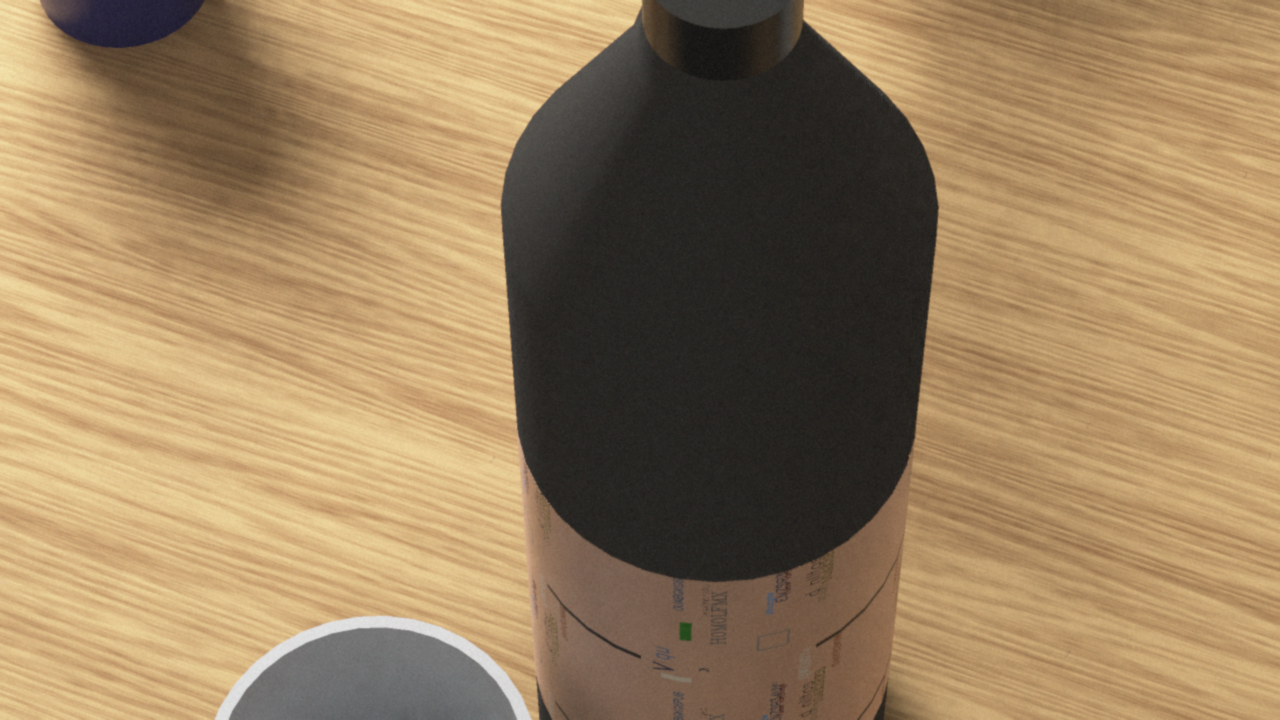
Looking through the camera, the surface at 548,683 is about 85.5 cm away.
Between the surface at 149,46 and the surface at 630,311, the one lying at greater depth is the surface at 149,46.
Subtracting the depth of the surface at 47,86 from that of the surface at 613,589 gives -24.7 cm.
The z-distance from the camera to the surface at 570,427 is 72.9 cm.
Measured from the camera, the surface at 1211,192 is 99.8 cm away.
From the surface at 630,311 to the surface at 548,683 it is 18.9 cm.
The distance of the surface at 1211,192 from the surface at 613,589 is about 29.4 cm.
